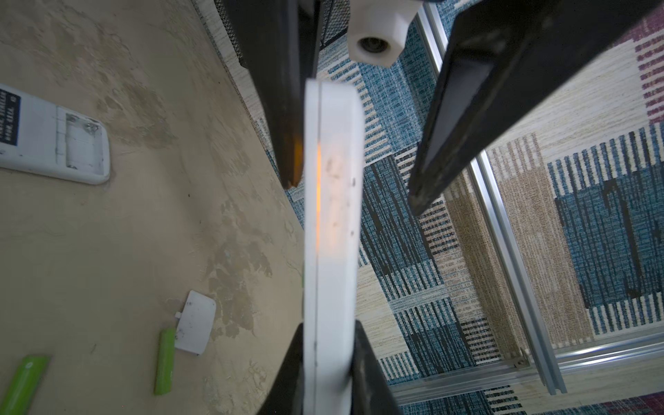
farther one between point <128, 104> and the white remote control at <332, 215>: Point <128, 104>.
point <527, 180> range from camera: 18.7 inches.
measured depth of point <561, 346>: 21.6 inches.
which nearer point <246, 130> vs point <285, 174>: Point <285, 174>.
